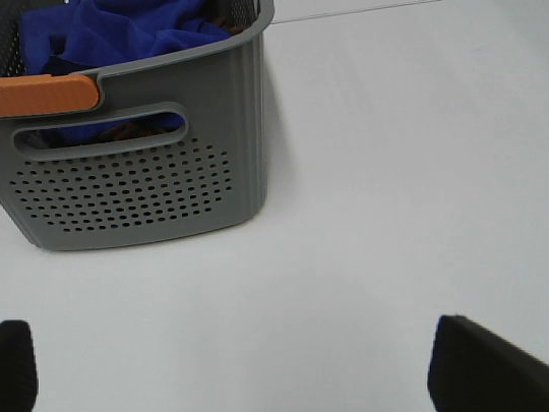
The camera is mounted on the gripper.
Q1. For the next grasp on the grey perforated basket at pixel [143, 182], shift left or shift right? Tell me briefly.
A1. Left, no doubt.

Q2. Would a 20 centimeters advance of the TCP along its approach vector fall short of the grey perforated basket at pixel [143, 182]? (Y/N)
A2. Y

